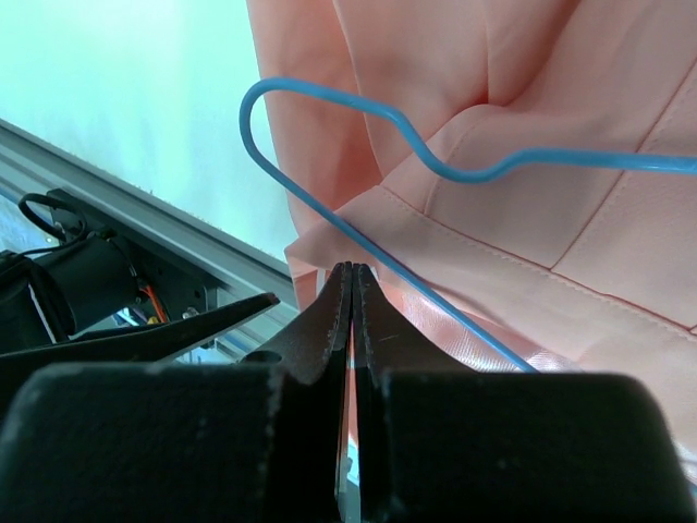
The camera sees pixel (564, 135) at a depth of 0.12 meters.
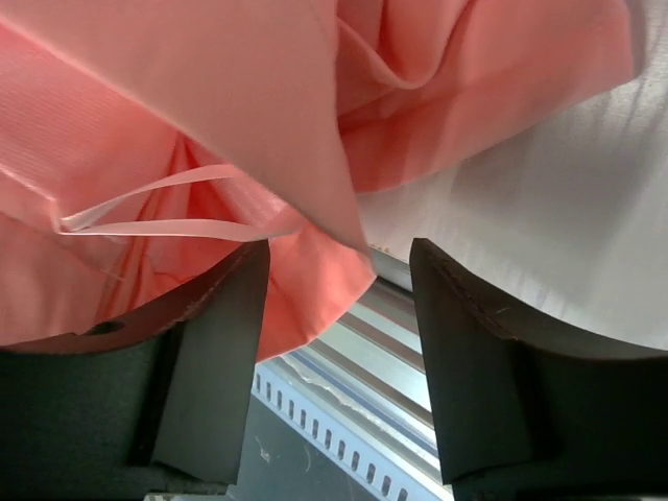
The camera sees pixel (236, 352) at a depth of 0.11 meters.
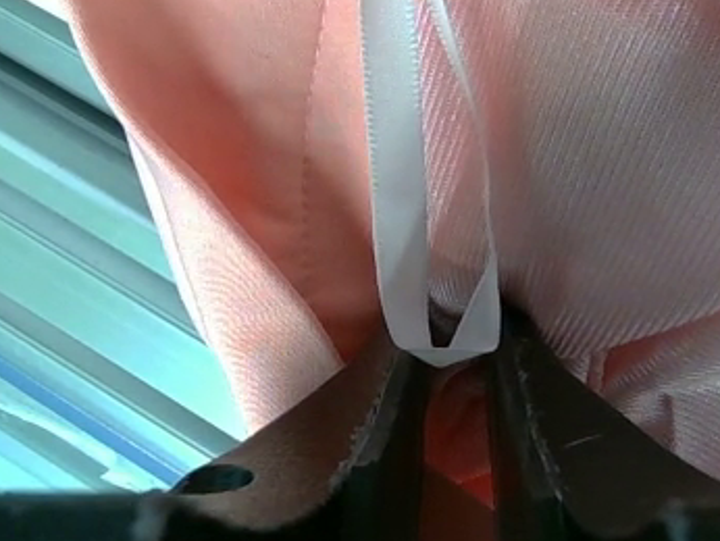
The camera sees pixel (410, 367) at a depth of 0.11 meters.
